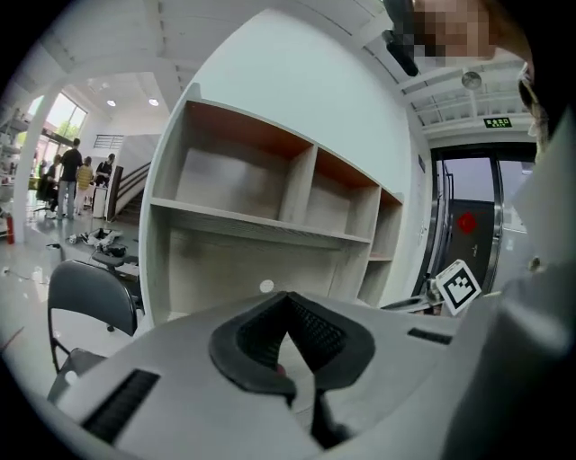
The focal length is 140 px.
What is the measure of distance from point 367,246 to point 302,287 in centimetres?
29.5

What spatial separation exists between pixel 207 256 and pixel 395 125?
1.383 meters

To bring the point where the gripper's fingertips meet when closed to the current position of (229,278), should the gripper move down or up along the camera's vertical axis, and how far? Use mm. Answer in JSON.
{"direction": "down", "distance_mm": 103}

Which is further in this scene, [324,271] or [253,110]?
[324,271]

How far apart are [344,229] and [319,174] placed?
256mm

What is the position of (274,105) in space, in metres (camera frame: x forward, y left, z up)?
(0.365, 0.040, 0.414)

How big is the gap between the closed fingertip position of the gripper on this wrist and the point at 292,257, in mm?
367

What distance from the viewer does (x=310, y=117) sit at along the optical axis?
0.422 m

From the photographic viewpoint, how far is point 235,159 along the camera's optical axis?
35.1 cm

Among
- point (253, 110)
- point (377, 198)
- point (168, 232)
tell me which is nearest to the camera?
point (168, 232)

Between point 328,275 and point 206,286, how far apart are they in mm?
471

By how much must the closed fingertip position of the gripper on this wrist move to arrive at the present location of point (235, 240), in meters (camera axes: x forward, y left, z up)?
(0.273, 0.159, 0.017)

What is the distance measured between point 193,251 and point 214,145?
0.995 feet

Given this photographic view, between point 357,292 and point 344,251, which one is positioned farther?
point 344,251

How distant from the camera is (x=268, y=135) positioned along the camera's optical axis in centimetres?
29.6

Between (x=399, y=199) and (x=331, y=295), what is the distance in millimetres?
539

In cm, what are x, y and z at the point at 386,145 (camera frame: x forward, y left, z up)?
(64.9, -61.5, 51.3)

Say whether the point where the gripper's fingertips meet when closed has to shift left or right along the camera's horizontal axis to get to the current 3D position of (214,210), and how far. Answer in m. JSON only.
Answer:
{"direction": "left", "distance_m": 0.145}

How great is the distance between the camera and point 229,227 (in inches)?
14.28

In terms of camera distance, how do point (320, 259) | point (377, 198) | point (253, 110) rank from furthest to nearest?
point (320, 259), point (377, 198), point (253, 110)

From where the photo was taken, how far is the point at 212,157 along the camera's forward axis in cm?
32.4

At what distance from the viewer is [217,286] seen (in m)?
0.375

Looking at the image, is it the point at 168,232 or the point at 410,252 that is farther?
the point at 410,252

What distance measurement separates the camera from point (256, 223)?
0.277 m

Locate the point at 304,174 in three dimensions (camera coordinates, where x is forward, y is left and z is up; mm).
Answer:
(322, -44, 132)

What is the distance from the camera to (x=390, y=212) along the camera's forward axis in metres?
0.595

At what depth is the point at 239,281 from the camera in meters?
0.405
